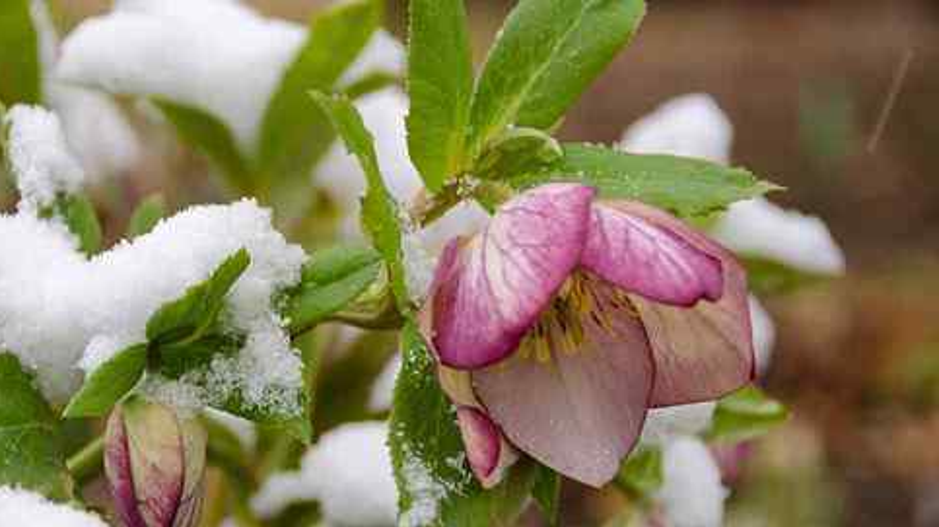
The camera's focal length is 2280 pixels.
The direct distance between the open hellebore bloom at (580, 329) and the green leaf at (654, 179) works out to 3 cm.
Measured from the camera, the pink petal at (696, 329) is 43 cm away.
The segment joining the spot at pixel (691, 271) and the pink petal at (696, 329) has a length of 3 cm.
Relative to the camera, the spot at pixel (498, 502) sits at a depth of 43 cm.
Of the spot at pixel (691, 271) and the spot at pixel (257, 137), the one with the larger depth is the spot at pixel (257, 137).
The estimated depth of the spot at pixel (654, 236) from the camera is 40 cm.
